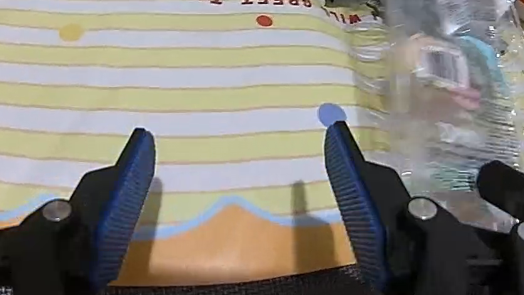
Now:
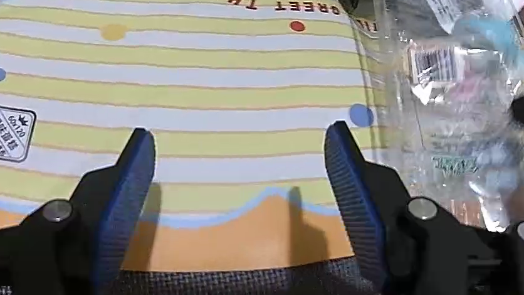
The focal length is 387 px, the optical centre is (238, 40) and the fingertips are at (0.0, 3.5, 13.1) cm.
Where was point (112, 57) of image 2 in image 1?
[68, 59]
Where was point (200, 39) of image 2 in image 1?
[159, 37]
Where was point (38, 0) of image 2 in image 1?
out of view
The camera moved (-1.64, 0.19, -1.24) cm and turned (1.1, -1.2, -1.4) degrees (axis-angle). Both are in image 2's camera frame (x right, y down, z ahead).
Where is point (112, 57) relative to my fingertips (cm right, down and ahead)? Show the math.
In image 1: (68, 59)
Lens distortion: too large to triangulate
Estimated depth ≈ 20.1 cm
Right of the camera ≈ -6.8 cm
Down from the camera ≈ 0.9 cm
Offset = (right, down, depth) - fingertips = (-6.8, 0.9, 20.1) - (0.0, 3.5, 13.1) = (-6.8, -2.6, 7.0) cm
Would closing now pinch that exact spot? no
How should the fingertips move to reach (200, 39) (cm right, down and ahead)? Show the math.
In image 1: (159, 37)
Lens distortion: small
Without the rotation = (159, 37) rotated by (-1.1, 1.2, 1.4) degrees = (167, 43)
Shift in x = 167 - 200 = -33 px
Pixels from centre = 167 - 238 = -71 px
Depth = (focal length · move right - pixels from centre · move ahead) / shift = (387 · (-1.64) - (-71) · (-1.24)) / (-33) = (-634.68 - 88.04) / (-33) = -722.72 / (-33) = 21.9 cm
Right of the camera = (x - centre x) · depth / focal length = (200 - 238) · 21.9 / 387 = -2.2 cm
Down from the camera = (y - centre y) · depth / focal length = (39 - 40) · 21.9 / 387 = -0.1 cm
Offset = (right, down, depth) - fingertips = (-2.2, -0.1, 21.9) - (0.0, 3.5, 13.1) = (-2.2, -3.6, 8.8) cm
Would closing now pinch that exact spot? no
